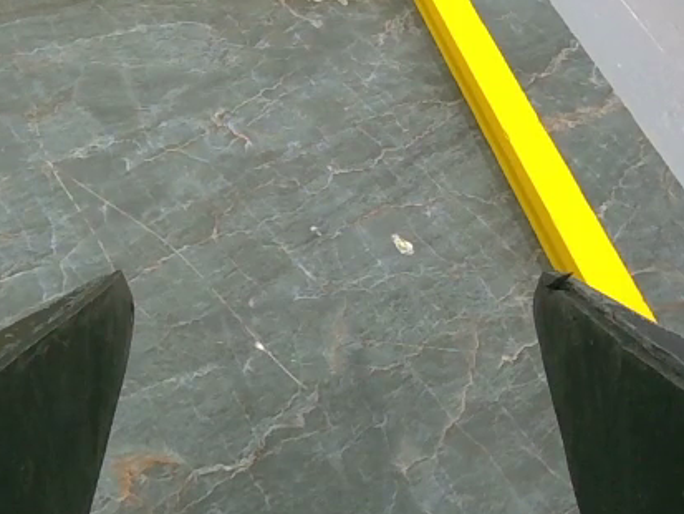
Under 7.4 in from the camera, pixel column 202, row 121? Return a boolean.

False

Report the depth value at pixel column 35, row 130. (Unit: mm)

About 270 mm

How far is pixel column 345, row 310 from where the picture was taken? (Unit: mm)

About 257 mm

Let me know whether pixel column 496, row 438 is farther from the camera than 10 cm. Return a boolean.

True

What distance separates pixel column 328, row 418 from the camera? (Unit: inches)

About 9.2 in

